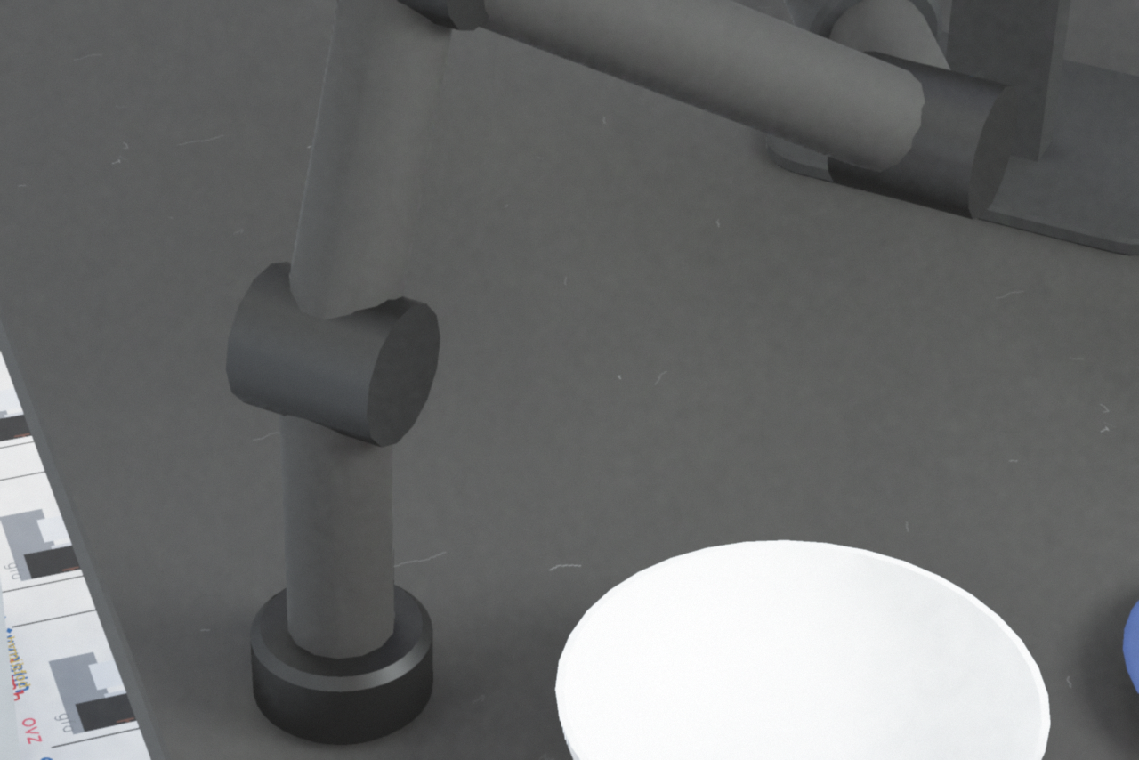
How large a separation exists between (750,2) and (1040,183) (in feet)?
0.832

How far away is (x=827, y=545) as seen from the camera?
46.40 inches

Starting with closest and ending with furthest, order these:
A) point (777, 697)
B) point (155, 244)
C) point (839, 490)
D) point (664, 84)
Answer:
point (664, 84), point (777, 697), point (839, 490), point (155, 244)

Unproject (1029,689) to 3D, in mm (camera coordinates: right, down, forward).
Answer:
(175, 117, 1117)

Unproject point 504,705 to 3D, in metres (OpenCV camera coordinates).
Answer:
(-0.026, 0.130, 1.181)

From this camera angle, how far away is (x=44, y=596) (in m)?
2.680

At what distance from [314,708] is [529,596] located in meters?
0.130

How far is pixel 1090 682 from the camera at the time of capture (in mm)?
1201

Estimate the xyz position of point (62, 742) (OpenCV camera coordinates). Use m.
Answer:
(-0.434, 0.310, 2.519)

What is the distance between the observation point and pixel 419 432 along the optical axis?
4.374 ft

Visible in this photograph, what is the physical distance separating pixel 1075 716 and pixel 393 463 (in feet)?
1.068

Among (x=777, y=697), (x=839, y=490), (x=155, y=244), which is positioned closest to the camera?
(x=777, y=697)

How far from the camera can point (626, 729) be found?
114.3 centimetres

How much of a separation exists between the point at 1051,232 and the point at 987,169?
1.064 feet

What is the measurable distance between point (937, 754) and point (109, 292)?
0.495m

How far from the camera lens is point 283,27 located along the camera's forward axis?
5.405 ft

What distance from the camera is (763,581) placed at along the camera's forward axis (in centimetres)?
118.2

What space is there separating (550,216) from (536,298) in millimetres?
76

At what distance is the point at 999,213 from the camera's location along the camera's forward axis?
148.6 cm

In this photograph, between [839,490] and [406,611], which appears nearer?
[406,611]

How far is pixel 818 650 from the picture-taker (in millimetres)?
1182

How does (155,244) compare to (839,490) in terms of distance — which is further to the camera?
(155,244)

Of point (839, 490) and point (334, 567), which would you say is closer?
point (334, 567)
